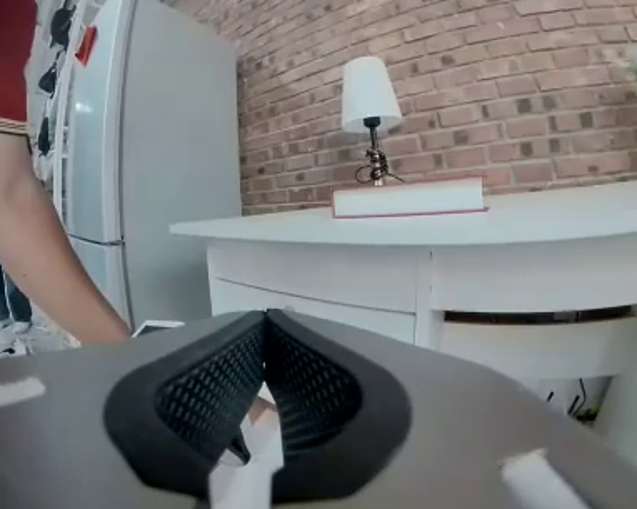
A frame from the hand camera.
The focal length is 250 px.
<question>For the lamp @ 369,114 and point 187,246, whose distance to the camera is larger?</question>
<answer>point 187,246</answer>
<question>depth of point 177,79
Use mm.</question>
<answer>~606 millimetres</answer>
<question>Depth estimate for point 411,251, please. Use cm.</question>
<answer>~24 centimetres</answer>
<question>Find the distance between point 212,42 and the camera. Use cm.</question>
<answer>~71 centimetres</answer>
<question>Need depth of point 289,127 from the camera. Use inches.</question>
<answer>~35 inches</answer>
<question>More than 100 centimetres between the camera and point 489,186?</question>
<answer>no</answer>
